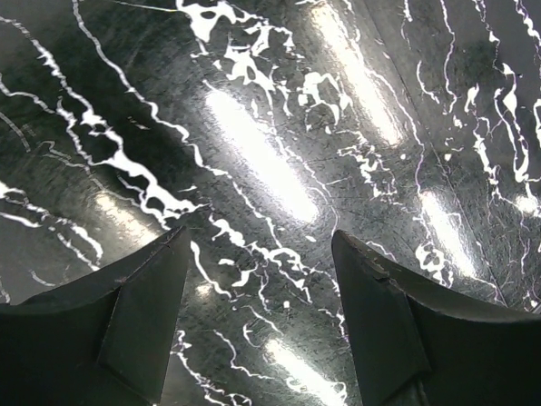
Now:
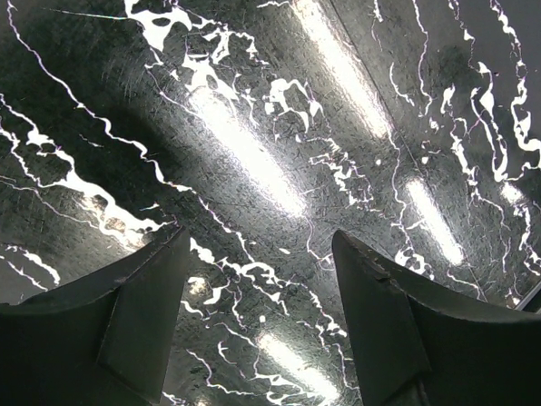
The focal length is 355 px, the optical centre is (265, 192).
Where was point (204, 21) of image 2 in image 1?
[247, 15]
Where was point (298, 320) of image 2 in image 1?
[320, 307]
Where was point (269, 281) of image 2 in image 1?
[294, 267]
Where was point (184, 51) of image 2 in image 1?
[227, 43]
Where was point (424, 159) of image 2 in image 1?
[447, 156]
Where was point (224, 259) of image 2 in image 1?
[254, 243]
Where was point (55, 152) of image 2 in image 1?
[106, 132]
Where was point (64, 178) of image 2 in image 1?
[112, 157]
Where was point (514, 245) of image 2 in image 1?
[533, 247]
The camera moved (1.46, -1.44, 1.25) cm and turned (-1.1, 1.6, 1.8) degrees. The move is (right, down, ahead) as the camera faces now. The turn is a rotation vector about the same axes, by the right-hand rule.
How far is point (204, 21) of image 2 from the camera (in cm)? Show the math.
In image 1: (247, 15)
Lens distortion: small
Corrected for the turn = (247, 15) rotated by (1.1, -1.6, -1.8) degrees = (231, 7)
Disparity in x = 231 - 204 = 27 px
Pixels from centre = 231 - 265 = -34 px
Depth = (focal length * move right - pixels from centre * move ahead) / disparity = (355 * 1.46 - (-34) * 1.25) / 27 = (518.3 - (-42.5)) / 27 = 560.8 / 27 = 20.8 cm
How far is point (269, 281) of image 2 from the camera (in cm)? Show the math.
In image 1: (294, 267)
Lens distortion: small
Corrected for the turn = (294, 267) rotated by (1.1, -1.6, -1.8) degrees = (286, 259)
Disparity in y = 259 - 281 = -22 px
Pixels from centre = 259 - 192 = 67 px
Depth = (focal length * move down - pixels from centre * move ahead) / disparity = (355 * (-1.44) - 67 * 1.25) / (-22) = (-511.2 - 83.75) / (-22) = -594.95 / (-22) = 27.0 cm
